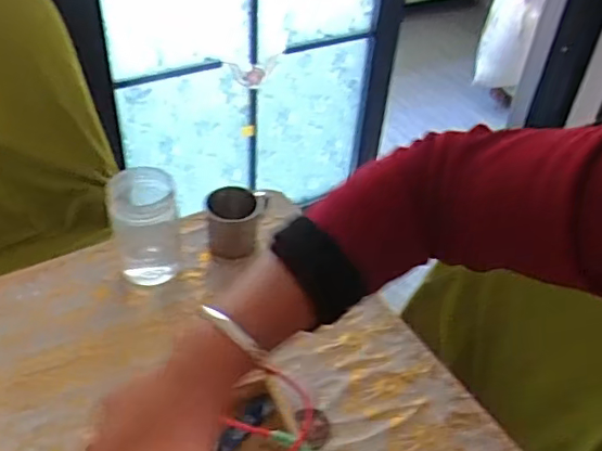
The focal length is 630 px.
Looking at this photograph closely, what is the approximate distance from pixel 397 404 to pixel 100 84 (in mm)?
1042

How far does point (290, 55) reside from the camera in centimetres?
163.0

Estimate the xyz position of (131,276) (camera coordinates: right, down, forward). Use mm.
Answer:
(-219, 67, 816)

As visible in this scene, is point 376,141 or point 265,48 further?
point 376,141

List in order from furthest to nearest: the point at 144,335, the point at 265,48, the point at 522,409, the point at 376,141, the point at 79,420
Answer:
the point at 376,141 → the point at 265,48 → the point at 522,409 → the point at 144,335 → the point at 79,420

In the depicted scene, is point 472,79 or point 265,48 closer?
point 265,48

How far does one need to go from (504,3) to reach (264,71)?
5.027ft

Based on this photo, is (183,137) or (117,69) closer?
(117,69)

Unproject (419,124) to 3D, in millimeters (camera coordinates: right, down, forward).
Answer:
(491, -422, 2625)

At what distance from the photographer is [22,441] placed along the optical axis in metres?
0.645

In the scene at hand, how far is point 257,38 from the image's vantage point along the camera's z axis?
157.5 centimetres

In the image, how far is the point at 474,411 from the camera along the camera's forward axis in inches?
27.60

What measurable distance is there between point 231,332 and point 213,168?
1397 mm

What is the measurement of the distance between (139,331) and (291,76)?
1076 mm

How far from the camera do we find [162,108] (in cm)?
156.3

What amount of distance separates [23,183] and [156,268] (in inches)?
21.62

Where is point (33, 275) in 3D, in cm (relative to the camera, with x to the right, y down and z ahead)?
(-35.4, 6.7, 83.4)

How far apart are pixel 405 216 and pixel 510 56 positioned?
8.518ft

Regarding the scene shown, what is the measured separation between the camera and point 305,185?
1.958 metres

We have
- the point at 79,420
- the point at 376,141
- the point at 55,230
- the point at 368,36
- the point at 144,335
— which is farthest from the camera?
the point at 376,141

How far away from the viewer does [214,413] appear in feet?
1.198

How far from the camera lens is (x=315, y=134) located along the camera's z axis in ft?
6.162

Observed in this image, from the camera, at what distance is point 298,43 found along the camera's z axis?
5.368 ft
